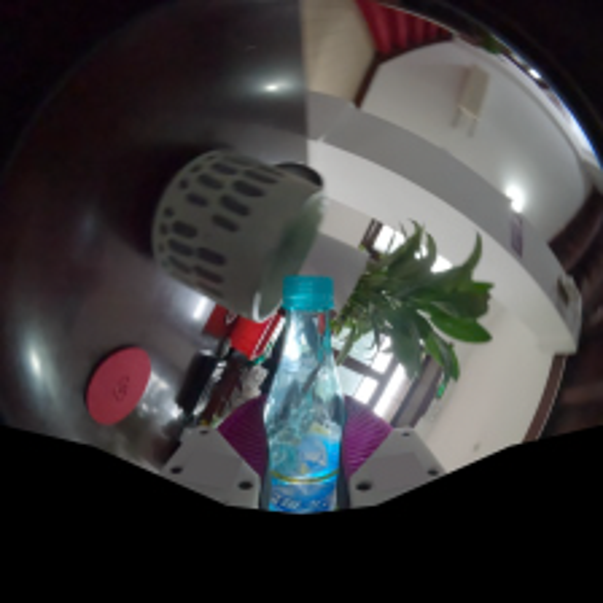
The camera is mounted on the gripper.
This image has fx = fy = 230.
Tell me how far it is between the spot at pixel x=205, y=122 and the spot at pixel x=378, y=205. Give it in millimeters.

1338

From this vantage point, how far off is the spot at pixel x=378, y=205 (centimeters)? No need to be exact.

127

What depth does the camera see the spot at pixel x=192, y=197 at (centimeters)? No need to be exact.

10

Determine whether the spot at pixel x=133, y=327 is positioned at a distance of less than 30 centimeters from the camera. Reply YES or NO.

YES

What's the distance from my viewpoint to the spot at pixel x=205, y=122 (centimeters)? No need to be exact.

11

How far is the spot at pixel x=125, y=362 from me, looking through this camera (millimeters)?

146

